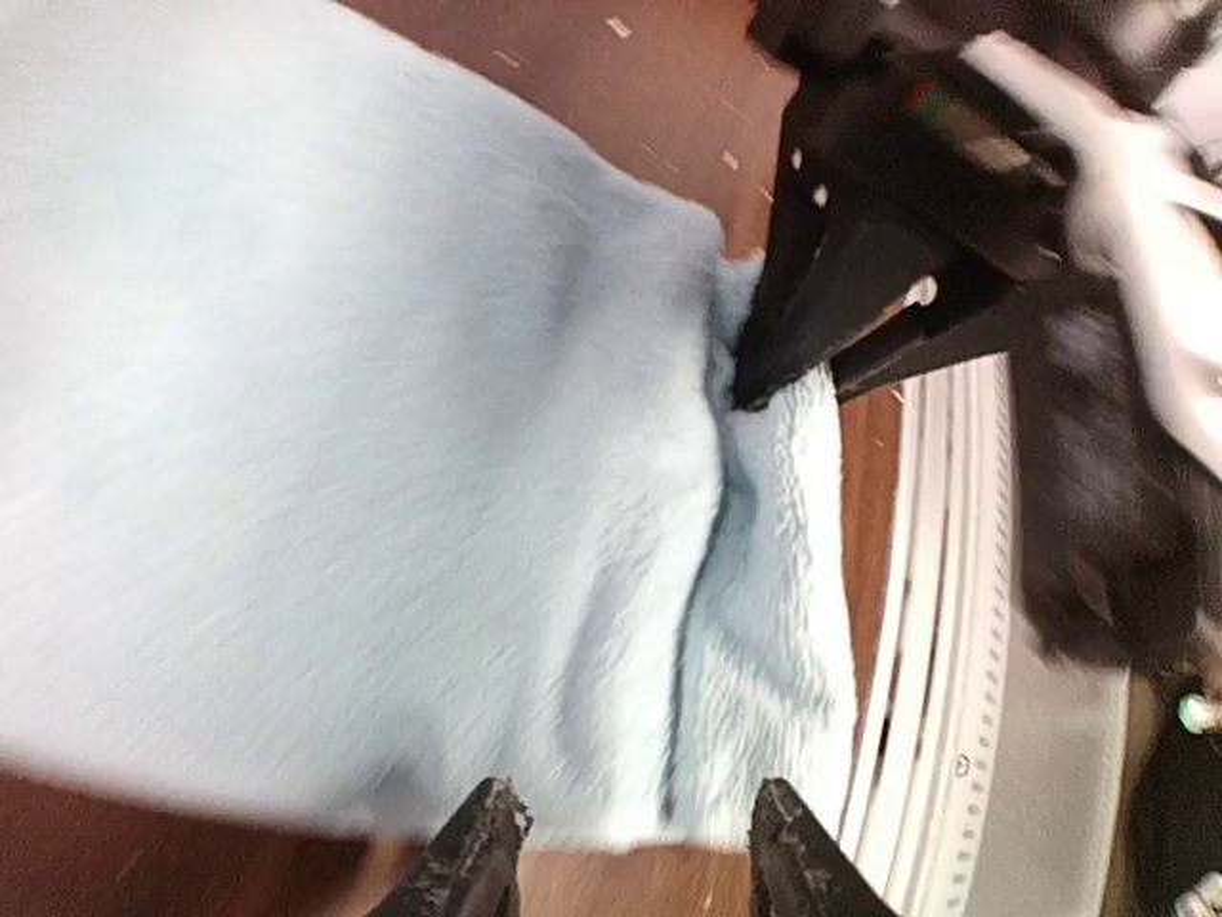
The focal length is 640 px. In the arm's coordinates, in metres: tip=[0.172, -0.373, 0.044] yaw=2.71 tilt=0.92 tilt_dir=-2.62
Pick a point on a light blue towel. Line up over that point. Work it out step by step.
Light blue towel: pixel (392, 511)
Where the gripper would land: (538, 780)
Gap right in the image ≈ -0.032 m
Gap up in the image ≈ 0.050 m
Image right, in the arm's axes = (cos(yaw), sin(yaw)) = (cos(2.71), sin(2.71)) = (-0.908, 0.418)
Image up, in the arm's axes = (-sin(yaw), cos(yaw)) = (-0.418, -0.908)
Move = gap right * image right + gap up * image up = -0.032 * (-0.908, 0.418) + 0.050 * (-0.418, -0.908) = (0.008, -0.059) m
Target = tip + move = (0.172, -0.373) + (0.008, -0.059) = (0.180, -0.432) m
Length of the move = sqrt(0.008^2 + (-0.059)^2) = 0.060 m
Lined up before the move (within 0.02 m)? 0.060 >= 0.02, so no
